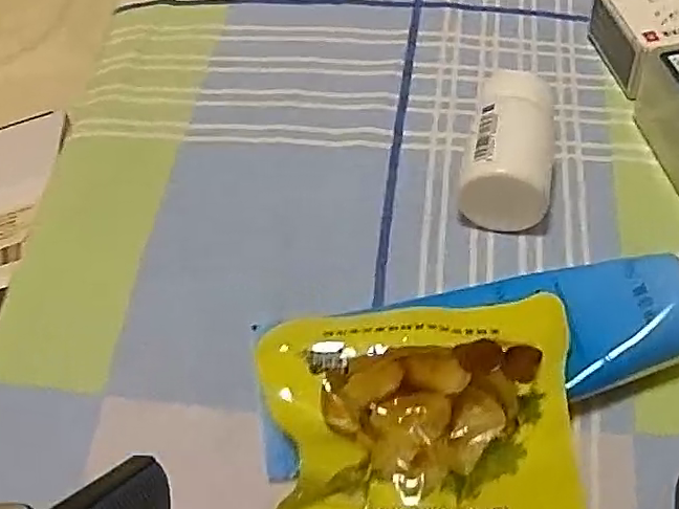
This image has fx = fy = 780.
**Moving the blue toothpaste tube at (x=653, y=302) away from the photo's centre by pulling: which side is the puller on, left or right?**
right

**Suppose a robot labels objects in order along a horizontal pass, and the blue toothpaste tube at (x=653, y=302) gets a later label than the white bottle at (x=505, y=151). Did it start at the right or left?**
left

